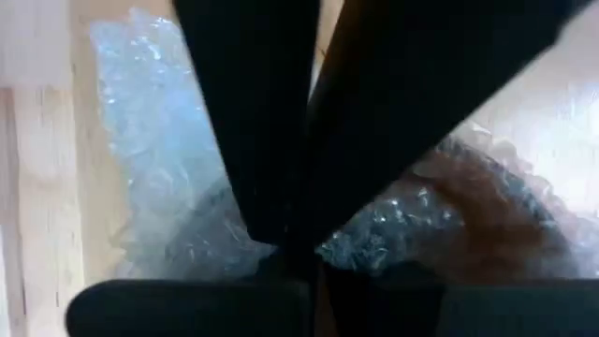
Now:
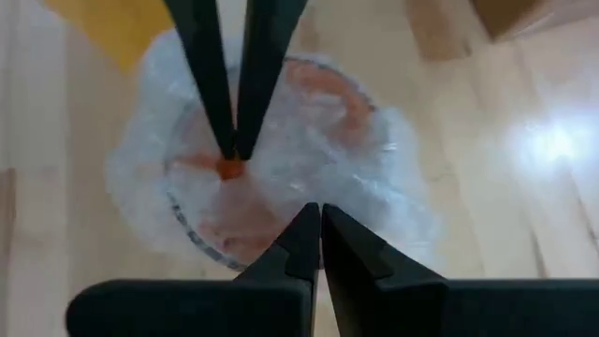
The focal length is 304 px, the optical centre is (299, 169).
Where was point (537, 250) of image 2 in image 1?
out of view
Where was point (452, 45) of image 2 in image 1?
out of view
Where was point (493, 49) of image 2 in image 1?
out of view
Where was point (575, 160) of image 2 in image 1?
out of view
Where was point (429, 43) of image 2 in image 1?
out of view
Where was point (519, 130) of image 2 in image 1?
out of view
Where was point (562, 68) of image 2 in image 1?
out of view
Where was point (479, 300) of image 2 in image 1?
on the gripper
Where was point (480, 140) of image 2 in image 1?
out of view
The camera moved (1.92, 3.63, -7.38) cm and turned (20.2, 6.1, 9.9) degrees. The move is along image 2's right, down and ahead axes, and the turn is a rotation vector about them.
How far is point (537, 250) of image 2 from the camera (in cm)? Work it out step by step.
Match in image 1: out of view, so can't triangulate
Depth: about 22.3 cm
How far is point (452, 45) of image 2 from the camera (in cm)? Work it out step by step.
Match in image 1: out of view, so can't triangulate
Depth: about 25.3 cm
